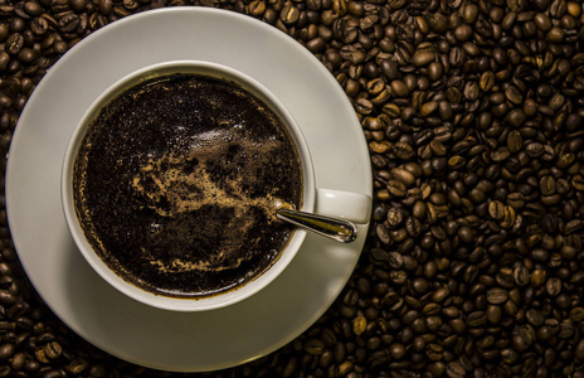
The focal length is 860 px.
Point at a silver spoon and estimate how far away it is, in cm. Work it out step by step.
Location: (320, 224)
Edge pixels: (277, 212), (356, 234)
Size in the image = sqrt((356 - 277)^2 + (234 - 212)^2) = 82 px
Real size: about 3.1 cm
Distance from the camera = focal length * real size / size in the image = 860 * 3.1 / 82 = 32.5 cm
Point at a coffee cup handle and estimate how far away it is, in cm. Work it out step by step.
Location: (344, 206)
Edge pixels: (316, 199), (370, 211)
Size in the image = sqrt((370 - 316)^2 + (211 - 199)^2) = 55 px
Real size: about 2.0 cm
Distance from the camera = focal length * real size / size in the image = 860 * 2.0 / 55 = 31.3 cm
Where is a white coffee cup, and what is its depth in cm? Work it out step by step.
Location: (308, 192)
Edge pixels: (62, 171), (369, 209)
Size in the image = sqrt((369 - 62)^2 + (209 - 171)^2) = 309 px
Real size: about 11.5 cm
Distance from the camera = focal length * real size / size in the image = 860 * 11.5 / 309 = 32.0 cm
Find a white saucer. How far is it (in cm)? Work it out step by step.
Location: (87, 285)
Edge pixels: (152, 366), (210, 10)
Size in the image = sqrt((210 - 152)^2 + (366 - 10)^2) = 361 px
Real size: about 15.3 cm
Distance from the camera = focal length * real size / size in the image = 860 * 15.3 / 361 = 36.4 cm
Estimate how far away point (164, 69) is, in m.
0.322
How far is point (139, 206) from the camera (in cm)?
32.7
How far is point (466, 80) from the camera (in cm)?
43.6
